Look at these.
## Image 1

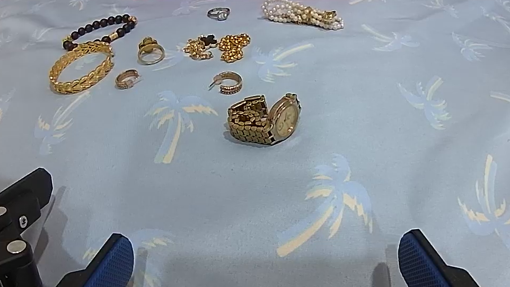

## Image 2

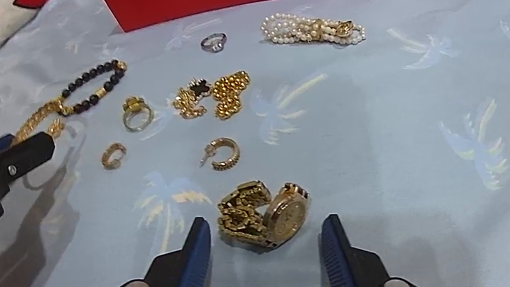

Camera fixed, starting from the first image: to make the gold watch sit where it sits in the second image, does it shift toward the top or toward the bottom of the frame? Toward the bottom.
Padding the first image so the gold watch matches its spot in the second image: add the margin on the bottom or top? Top.
